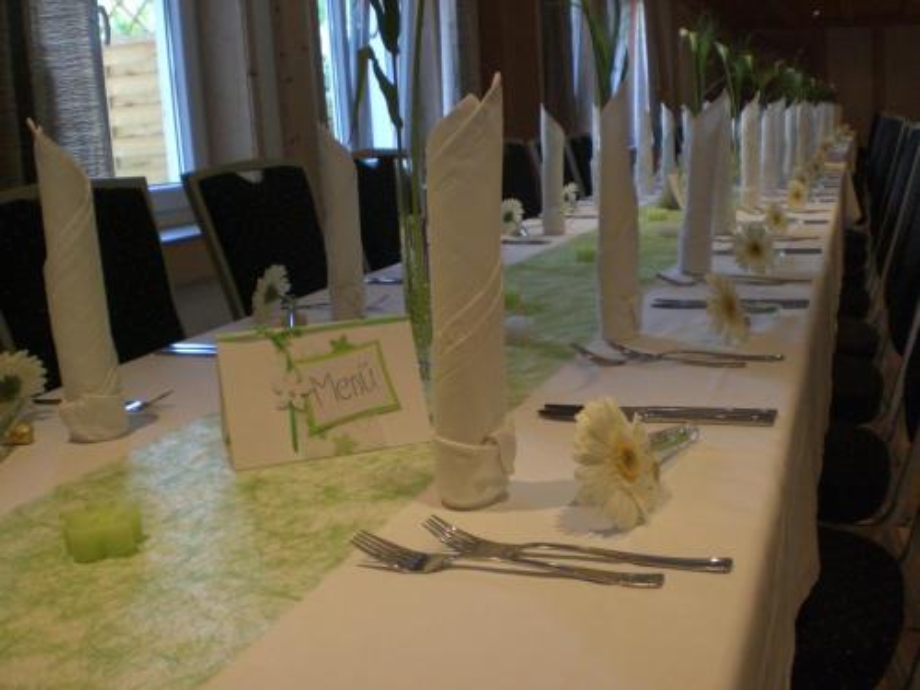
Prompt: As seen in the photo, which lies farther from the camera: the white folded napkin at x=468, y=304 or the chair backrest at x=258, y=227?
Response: The chair backrest.

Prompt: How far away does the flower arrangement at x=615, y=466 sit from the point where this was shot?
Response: Roughly 115.4 centimeters.

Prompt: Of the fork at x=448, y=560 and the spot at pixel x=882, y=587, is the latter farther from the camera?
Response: Yes.

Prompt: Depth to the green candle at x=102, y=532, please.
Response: Roughly 113.1 centimeters.

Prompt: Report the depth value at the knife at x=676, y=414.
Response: Roughly 140.3 centimeters.

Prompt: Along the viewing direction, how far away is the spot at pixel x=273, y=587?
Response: Roughly 108.0 centimeters.

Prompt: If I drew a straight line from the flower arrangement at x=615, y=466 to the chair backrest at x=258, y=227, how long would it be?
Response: Roughly 135.6 centimeters.

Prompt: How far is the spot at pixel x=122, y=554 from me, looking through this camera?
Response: Roughly 114.0 centimeters.

